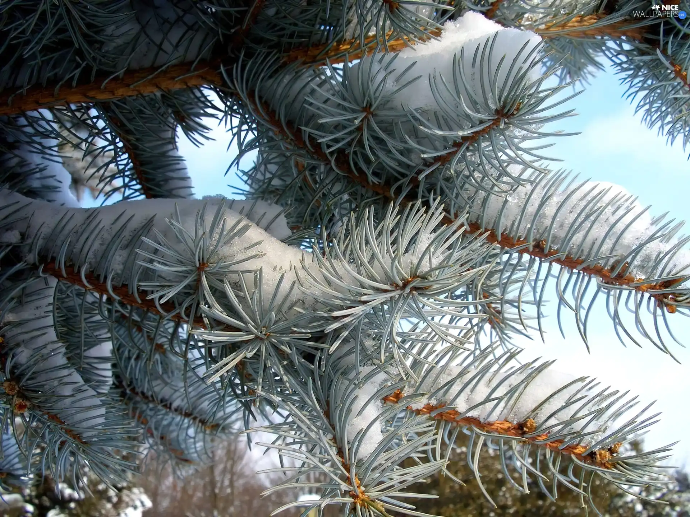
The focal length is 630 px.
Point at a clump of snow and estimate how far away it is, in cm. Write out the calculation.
Location: (445, 63)
Edges: (355, 73), (540, 43)
Size in the image = √((540 − 355)² + (73 − 43)²) = 187 px
Actual size ≈ 6.7 cm
Distance = focal length × actual size ÷ size in the image = 630 × 6.7 ÷ 187 = 22.6 cm
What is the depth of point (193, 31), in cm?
26.0
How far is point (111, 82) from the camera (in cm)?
25.3
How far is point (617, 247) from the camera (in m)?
0.23
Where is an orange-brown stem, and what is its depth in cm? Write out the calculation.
Location: (470, 227)
Edges: (252, 106), (673, 299)
Size in the image = √((673 − 252)² + (299 − 106)²) = 463 px
Actual size ≈ 17.8 cm
Distance = focal length × actual size ÷ size in the image = 630 × 17.8 ÷ 463 = 24.2 cm
